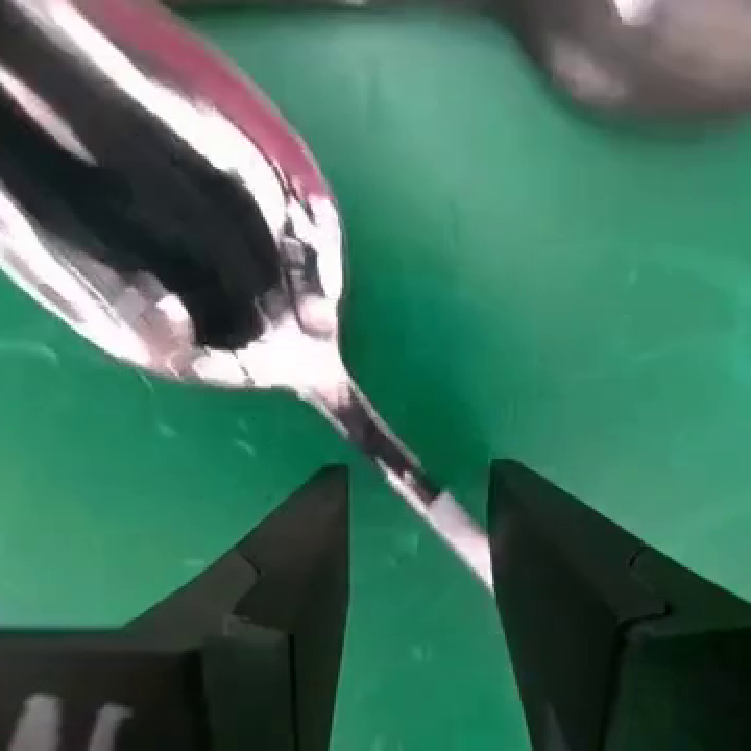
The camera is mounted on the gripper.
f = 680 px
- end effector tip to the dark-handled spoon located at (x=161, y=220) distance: 5.7 cm
